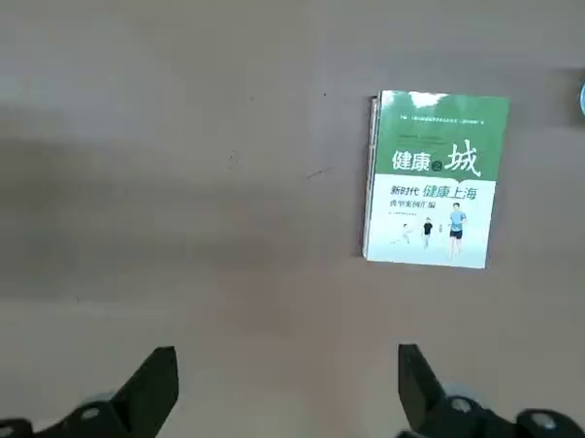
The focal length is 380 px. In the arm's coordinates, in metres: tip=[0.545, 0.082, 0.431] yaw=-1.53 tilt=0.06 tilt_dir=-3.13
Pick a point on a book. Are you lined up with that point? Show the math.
Book: at (434, 141)
Where the gripper would land: (307, 203)
Error right in the picture ≈ 0.175 m
Error up in the picture ≈ 0.090 m
Picture right, in the arm's axes = (cos(yaw), sin(yaw)) = (cos(-1.53), sin(-1.53)) = (0.041, -0.999)
Picture up, in the arm's axes = (-sin(yaw), cos(yaw)) = (0.999, 0.041)
Move = error right × picture right + error up × picture up = 0.175 × (0.041, -0.999) + 0.090 × (0.999, 0.041) = (0.097, -0.171) m
New position = tip + move = (0.545, 0.082) + (0.097, -0.171) = (0.642, -0.089) m
Length of the move = √(0.097² + (-0.171)²) = 0.197 m
Lined up (within 0.02 m)? 0.197 ≥ 0.02, so no
